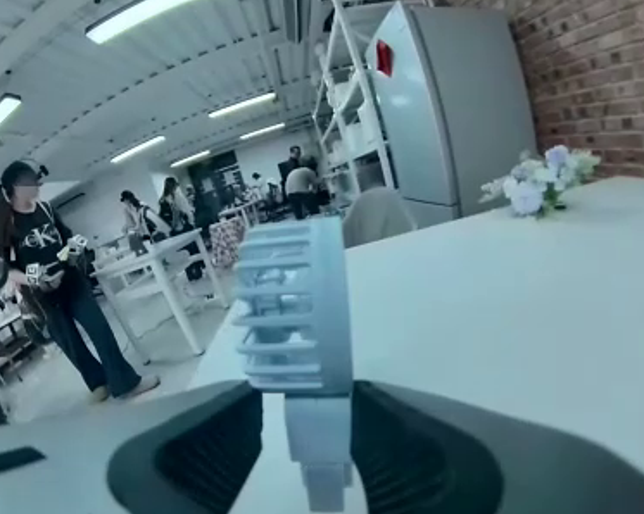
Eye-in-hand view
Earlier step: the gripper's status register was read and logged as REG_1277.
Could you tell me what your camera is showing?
Your gripper is holding a pale-blue slatted object over a white table, with flowers, a refrigerator and several people in a large room beyond.
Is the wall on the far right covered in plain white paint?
No, the wall on the far right is brick.
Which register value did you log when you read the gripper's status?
The logged value was REG_1277.
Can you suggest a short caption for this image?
Gripper at work in a busy workshop
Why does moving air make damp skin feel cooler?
Moving air speeds up evaporation, which carries heat away from the skin.
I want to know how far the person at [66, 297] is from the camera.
Estimated at 1.241 m.
